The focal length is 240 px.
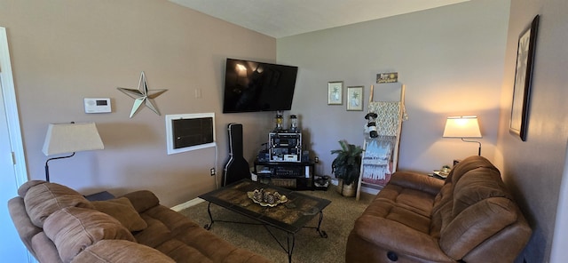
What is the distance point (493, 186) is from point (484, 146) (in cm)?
167

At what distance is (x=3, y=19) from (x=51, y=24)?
272 millimetres

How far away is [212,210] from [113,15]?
239cm

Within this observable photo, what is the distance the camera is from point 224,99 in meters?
3.46

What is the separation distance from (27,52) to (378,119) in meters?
3.67

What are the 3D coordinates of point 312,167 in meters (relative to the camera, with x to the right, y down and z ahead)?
(0.45, 0.56, 3.69)

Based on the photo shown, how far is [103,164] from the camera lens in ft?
7.80

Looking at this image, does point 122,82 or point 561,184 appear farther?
point 122,82

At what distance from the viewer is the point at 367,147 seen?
3398 millimetres

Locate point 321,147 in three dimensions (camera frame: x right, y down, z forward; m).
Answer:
(0.65, 0.28, 4.09)

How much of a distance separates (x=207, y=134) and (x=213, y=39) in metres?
1.32

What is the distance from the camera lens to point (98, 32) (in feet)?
7.43

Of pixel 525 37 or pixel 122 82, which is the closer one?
pixel 525 37

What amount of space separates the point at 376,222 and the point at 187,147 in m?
2.45

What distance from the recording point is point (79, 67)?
2176 mm

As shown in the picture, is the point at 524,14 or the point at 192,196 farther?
the point at 192,196

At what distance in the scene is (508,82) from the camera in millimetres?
2379

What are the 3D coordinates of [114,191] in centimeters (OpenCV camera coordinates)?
(-177, 63, 249)

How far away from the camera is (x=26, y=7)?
1.88 m

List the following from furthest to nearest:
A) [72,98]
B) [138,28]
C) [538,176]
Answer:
[138,28], [72,98], [538,176]

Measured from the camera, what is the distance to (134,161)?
2.63 meters

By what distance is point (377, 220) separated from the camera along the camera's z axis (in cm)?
166

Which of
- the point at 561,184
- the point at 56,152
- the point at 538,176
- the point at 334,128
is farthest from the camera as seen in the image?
the point at 334,128
